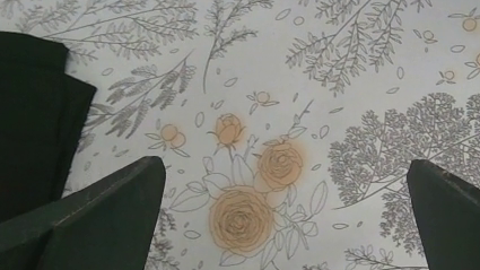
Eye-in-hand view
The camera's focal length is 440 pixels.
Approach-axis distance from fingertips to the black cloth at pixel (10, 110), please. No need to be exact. 0.10 metres.
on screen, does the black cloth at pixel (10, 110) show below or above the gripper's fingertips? Above.
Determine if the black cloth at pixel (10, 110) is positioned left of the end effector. Yes.
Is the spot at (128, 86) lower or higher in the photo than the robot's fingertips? Higher.
